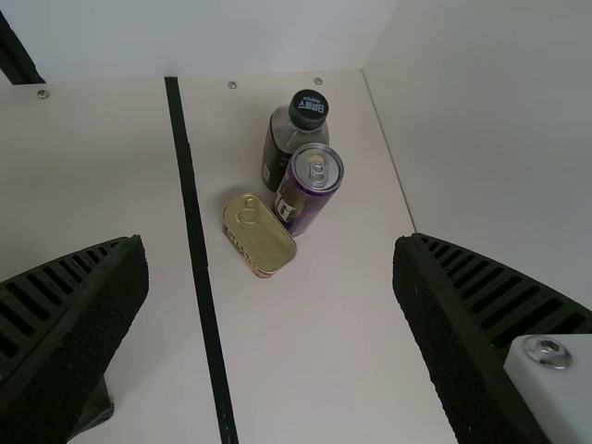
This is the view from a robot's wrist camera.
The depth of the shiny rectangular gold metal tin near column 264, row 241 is 0.434 m.
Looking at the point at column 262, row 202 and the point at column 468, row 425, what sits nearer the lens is the point at column 468, row 425.
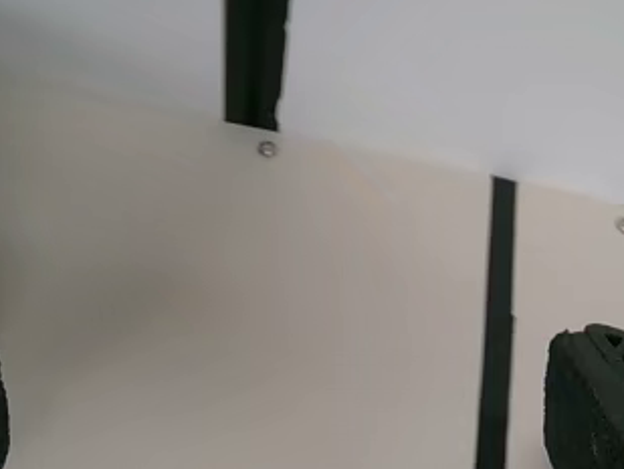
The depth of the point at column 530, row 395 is 0.465 m.
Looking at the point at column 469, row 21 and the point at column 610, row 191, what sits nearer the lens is the point at column 469, row 21.
